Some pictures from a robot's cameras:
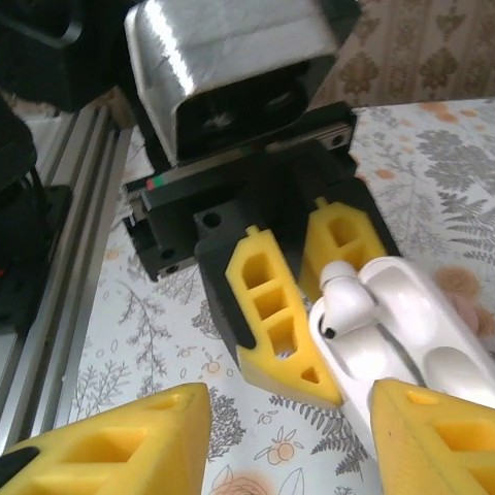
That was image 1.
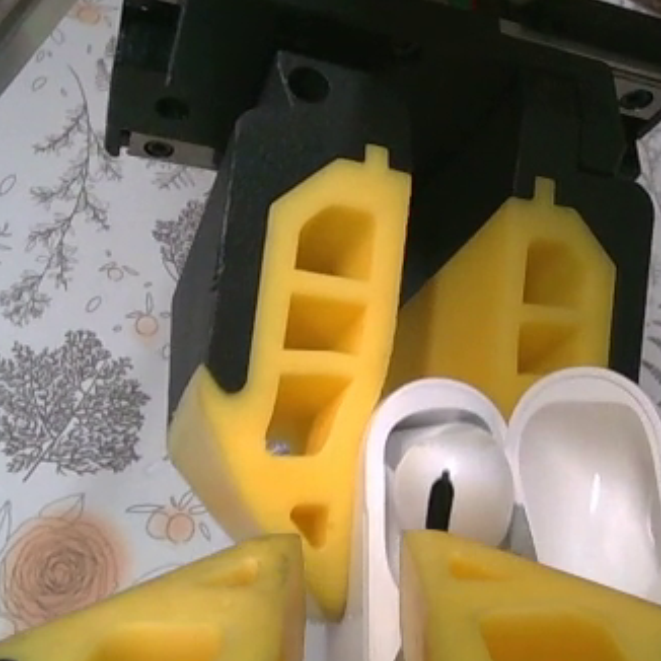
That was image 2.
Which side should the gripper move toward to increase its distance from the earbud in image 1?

Left

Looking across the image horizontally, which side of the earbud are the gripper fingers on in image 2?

Left

